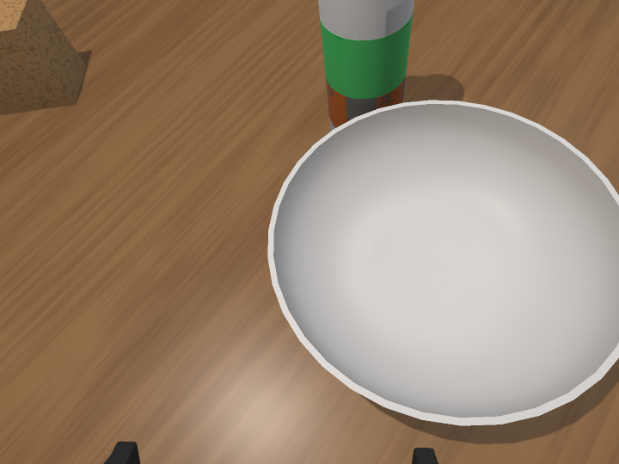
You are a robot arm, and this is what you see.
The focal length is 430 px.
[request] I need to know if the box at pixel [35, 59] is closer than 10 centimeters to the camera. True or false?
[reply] False
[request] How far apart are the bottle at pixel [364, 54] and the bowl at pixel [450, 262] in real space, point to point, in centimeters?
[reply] 13
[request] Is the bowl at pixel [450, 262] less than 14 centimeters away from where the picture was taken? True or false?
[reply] False
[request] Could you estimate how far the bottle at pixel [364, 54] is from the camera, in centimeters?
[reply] 23
